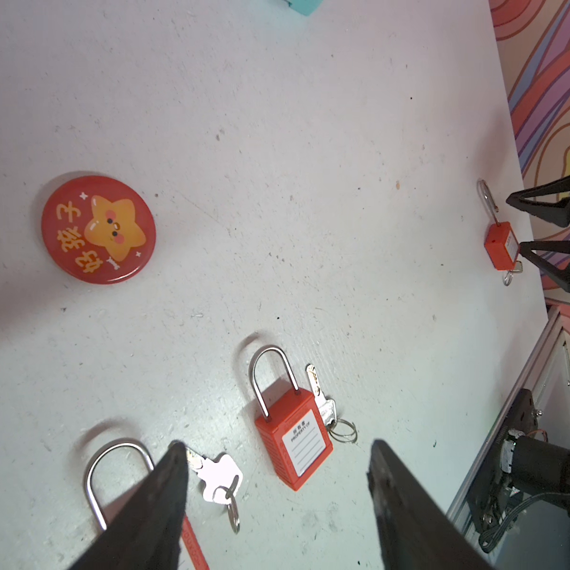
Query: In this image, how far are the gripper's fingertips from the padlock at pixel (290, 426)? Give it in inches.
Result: 4.4 in.
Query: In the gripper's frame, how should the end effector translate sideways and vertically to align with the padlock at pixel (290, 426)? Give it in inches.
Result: Right by 0.4 in / down by 3.1 in.
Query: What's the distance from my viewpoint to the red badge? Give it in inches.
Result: 6.0 in.
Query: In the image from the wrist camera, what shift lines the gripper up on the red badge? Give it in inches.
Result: Left by 3.4 in / up by 1.8 in.
